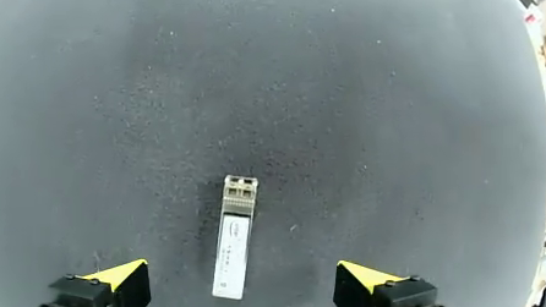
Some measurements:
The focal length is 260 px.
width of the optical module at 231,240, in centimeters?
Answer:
1.4 cm
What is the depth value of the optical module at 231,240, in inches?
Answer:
4.3 in
